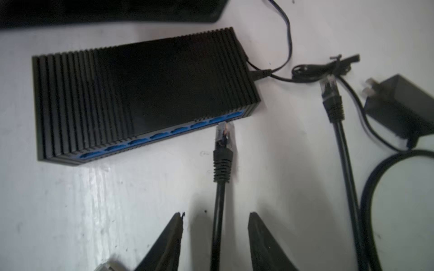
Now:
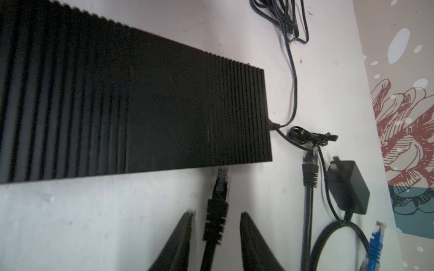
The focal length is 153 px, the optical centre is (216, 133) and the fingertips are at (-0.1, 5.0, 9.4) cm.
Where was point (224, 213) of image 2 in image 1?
[226, 156]
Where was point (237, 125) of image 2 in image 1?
[215, 81]
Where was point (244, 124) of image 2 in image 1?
[223, 78]
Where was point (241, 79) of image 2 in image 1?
[211, 44]
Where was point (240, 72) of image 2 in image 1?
[209, 39]
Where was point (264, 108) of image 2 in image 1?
[240, 59]
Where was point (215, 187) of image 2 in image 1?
[216, 139]
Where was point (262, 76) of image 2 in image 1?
[232, 33]
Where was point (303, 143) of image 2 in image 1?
[314, 79]
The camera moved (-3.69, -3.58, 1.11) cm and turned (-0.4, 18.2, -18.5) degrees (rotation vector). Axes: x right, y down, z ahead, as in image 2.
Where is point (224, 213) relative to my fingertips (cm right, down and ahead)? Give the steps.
Match in image 1: (226, 156)
Lens distortion: small
Without the rotation = (226, 156) rotated by (0.4, -18.2, 18.5) degrees = (169, 150)
Parallax in y = 150 − 213 = -63 px
Pixels from centre = 150 − 133 = 17 px
Depth = (focal length × move down − pixels from centre × move ahead) / parallax = (153 × (-3.58) − 17 × 1.11) / (-63) = (-547.74 − 18.87) / (-63) = -566.61 / (-63) = 9.0 cm
Right of the camera ≈ 0.5 cm
Down from the camera ≈ 4.4 cm
Offset = (right, down, depth) − fingertips = (0.5, 4.4, 9.0) − (-0.1, 5.0, 9.4) = (0.6, -0.6, -0.4) cm
Would closing now pinch that exact spot? yes
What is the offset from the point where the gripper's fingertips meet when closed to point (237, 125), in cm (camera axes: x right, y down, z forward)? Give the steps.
Match in image 1: (215, 81)
Lens distortion: small
Without the rotation = (215, 81) rotated by (0.4, -18.2, 18.5) degrees = (183, 72)
Parallax in x = 183 − 237 = -54 px
Pixels from centre = 183 − 216 = -33 px
Depth = (focal length × move right − pixels from centre × move ahead) / parallax = (153 × (-3.69) − (-33) × 1.11) / (-54) = (-564.57 − (-36.63)) / (-54) = -527.94 / (-54) = 9.8 cm
Right of the camera = (x − centre x) × depth / focal length = (237 − 216) × 9.8 / 153 = 1.3 cm
Down from the camera = (y − centre y) × depth / focal length = (125 − 133) × 9.8 / 153 = -0.5 cm
Offset = (right, down, depth) − fingertips = (1.3, -0.5, 9.8) − (-0.1, 5.0, 9.4) = (1.4, -5.5, 0.4) cm
Would closing now pinch that exact spot? no
